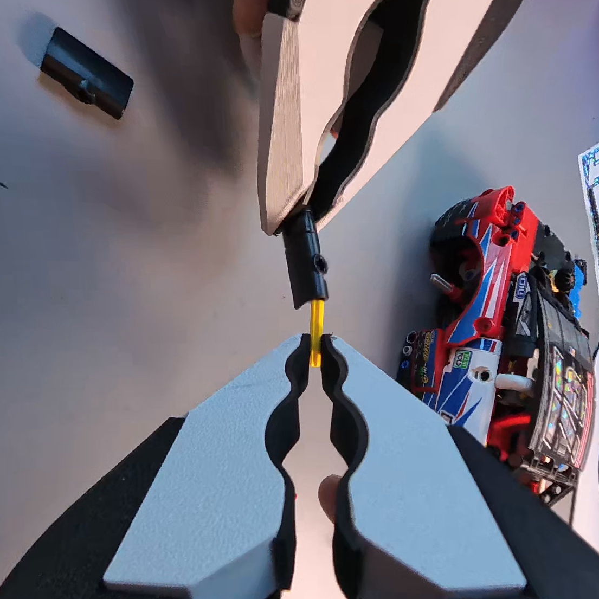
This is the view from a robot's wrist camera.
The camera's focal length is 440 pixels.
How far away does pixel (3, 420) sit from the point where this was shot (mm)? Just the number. 134
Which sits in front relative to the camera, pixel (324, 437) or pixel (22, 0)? pixel (22, 0)
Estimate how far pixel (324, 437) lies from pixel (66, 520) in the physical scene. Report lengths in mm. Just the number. 151
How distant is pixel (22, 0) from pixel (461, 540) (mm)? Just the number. 191
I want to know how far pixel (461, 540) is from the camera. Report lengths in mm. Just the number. 63
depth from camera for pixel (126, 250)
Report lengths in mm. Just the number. 164
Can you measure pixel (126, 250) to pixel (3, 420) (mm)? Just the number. 68
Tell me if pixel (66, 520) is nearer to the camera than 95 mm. Yes.
